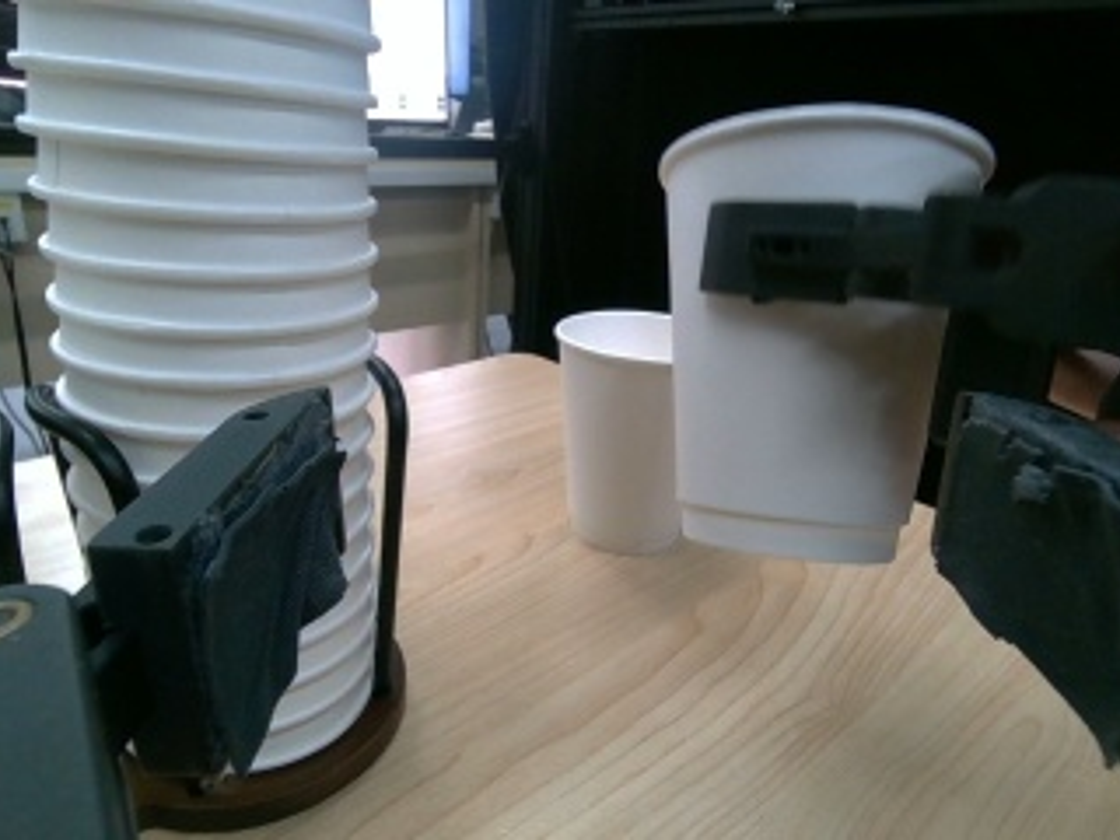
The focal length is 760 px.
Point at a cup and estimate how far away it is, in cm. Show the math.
Location: (803, 376)
Edge pixels: (674, 311), (938, 344)
Size in pixels = √((938 - 674)² + (344 - 311)²) = 266 px
True size ≈ 6.6 cm
Distance from the camera = focal length × true size / size in pixels = 760 × 6.6 / 266 = 18.9 cm
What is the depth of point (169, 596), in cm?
6.5
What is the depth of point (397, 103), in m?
2.008
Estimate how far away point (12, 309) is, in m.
1.337
